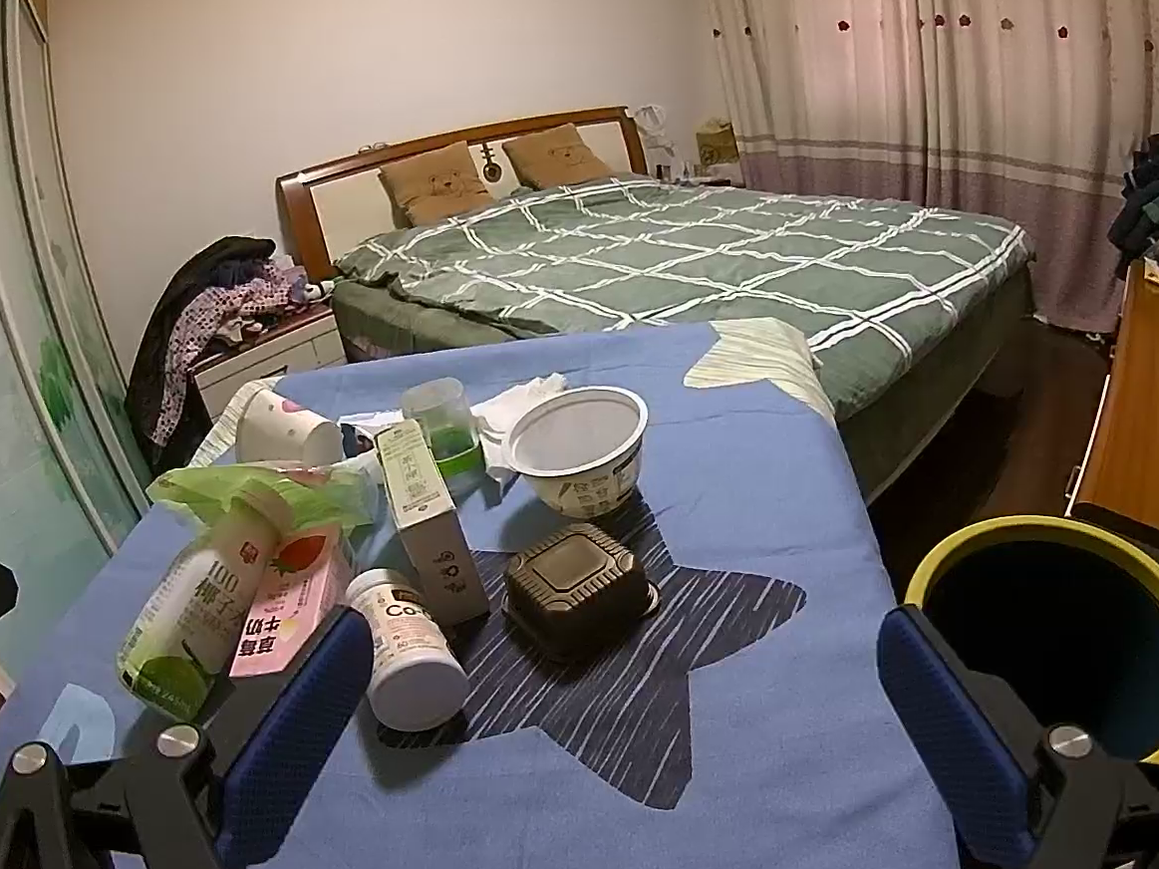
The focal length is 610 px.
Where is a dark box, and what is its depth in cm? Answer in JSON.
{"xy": [575, 602], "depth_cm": 29.2}
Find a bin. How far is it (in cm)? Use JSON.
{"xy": [1062, 638], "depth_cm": 38.7}
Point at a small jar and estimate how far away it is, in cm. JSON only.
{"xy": [411, 651], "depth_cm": 25.2}
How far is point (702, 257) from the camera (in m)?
1.687
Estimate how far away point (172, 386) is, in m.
1.763
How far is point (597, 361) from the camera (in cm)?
58.5
